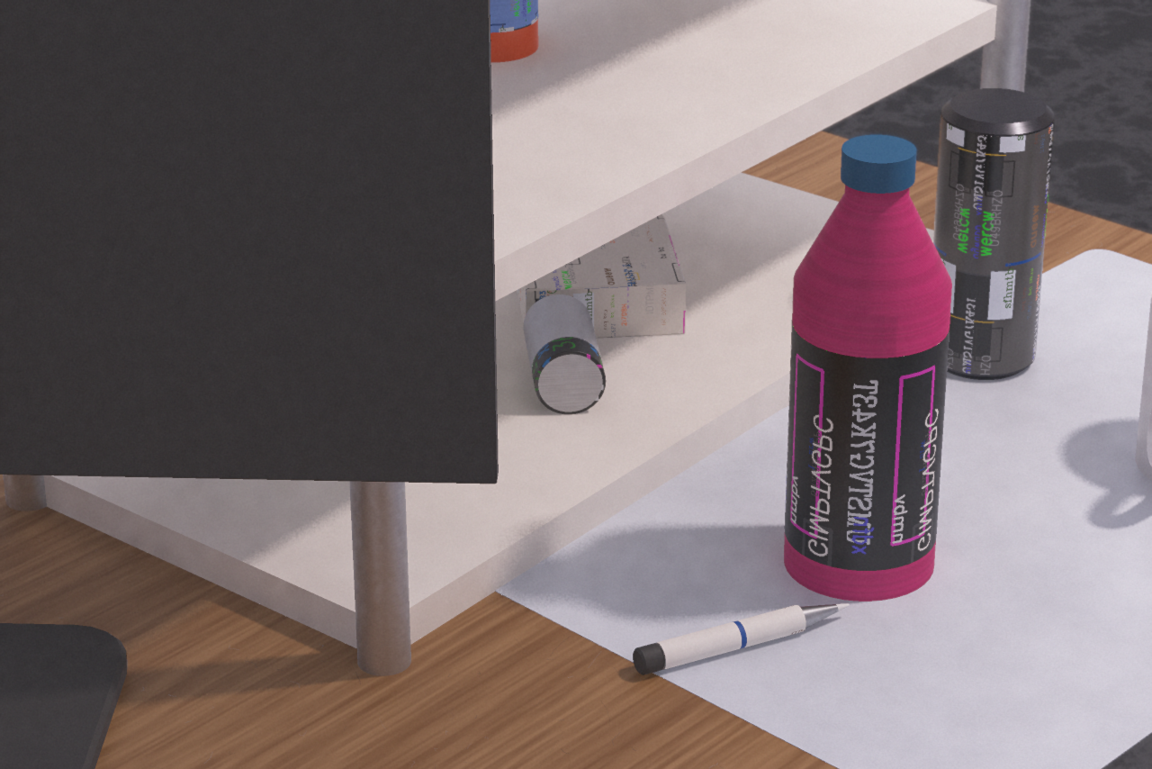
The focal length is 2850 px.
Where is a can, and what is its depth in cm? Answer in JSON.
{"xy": [993, 226], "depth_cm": 134.3}
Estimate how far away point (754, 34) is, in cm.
137.5
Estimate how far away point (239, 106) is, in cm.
96.9
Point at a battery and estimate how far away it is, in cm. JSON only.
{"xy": [563, 355], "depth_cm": 130.2}
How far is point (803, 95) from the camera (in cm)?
130.4
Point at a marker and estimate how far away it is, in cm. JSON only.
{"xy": [729, 637], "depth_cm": 116.2}
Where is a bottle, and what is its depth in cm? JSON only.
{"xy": [868, 387], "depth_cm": 115.7}
